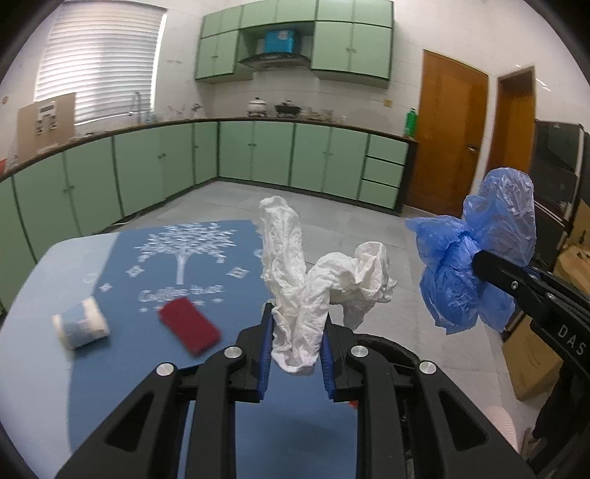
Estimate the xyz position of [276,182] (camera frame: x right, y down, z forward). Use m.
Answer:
(-0.193, -0.729, 2.340)

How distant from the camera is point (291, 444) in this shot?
0.498ft

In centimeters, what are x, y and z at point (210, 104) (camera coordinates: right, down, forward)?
(-117.7, -203.2, 249.8)

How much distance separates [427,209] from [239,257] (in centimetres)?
269.5

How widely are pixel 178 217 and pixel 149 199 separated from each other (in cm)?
38.9

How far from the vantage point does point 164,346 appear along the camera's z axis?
219mm

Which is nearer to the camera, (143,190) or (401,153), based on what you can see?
(143,190)

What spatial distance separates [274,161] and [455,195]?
86.01 inches

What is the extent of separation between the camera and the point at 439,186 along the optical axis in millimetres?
2215

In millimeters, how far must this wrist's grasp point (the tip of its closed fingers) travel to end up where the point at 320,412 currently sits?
141

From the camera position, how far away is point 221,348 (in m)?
0.234

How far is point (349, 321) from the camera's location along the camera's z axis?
11.7cm

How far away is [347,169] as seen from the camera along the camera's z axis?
6.642ft

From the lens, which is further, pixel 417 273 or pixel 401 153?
pixel 401 153

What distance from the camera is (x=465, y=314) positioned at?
12.4 cm

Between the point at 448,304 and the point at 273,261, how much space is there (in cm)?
12.6

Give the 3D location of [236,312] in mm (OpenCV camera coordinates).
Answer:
(-78, 81, 285)

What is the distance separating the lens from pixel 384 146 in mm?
1794

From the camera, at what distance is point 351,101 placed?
2.089 meters

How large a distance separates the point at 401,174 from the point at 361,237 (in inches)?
32.93

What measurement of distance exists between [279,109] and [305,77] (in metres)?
0.594

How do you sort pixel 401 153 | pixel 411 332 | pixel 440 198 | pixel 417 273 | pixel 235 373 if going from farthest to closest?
1. pixel 440 198
2. pixel 401 153
3. pixel 417 273
4. pixel 411 332
5. pixel 235 373

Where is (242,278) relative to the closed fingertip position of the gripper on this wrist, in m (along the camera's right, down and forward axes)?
(-0.081, 0.008, 0.213)

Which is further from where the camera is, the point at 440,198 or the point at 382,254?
the point at 440,198

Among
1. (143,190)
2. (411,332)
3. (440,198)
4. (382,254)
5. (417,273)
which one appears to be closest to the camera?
(382,254)

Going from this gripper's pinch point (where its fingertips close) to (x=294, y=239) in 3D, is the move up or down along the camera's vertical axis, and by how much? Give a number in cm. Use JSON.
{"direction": "up", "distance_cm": 4.1}

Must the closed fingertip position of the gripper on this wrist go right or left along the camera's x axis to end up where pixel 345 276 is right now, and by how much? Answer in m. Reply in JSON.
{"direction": "right", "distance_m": 0.024}
